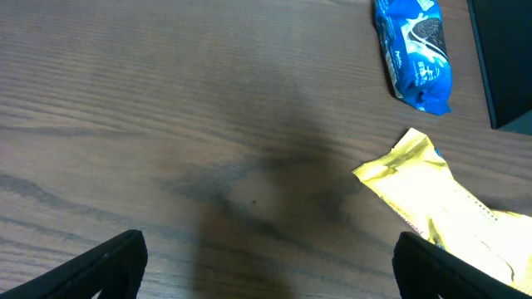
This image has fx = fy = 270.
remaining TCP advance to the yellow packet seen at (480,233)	6 centimeters.
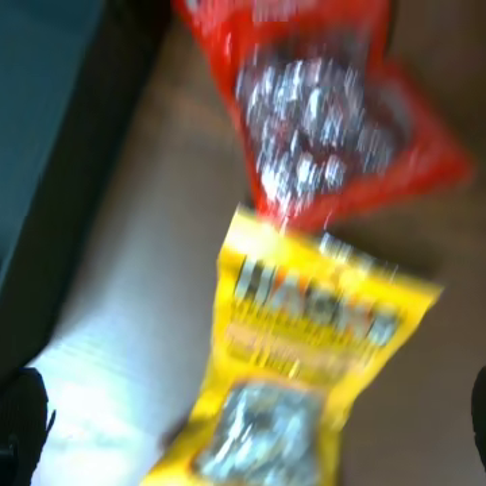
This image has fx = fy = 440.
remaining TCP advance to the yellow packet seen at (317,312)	12 centimeters.
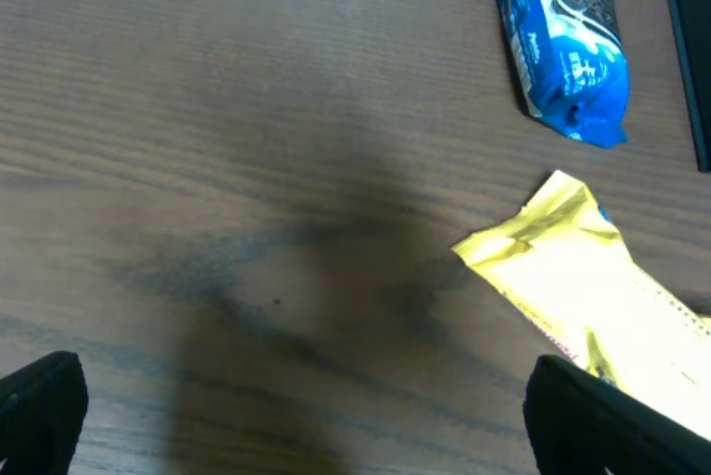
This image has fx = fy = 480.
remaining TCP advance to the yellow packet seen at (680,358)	6 centimeters.
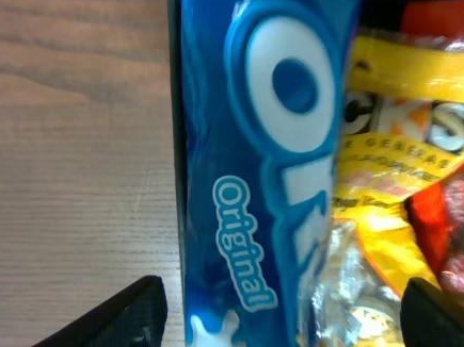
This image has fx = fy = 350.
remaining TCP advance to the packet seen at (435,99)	5 centimeters.
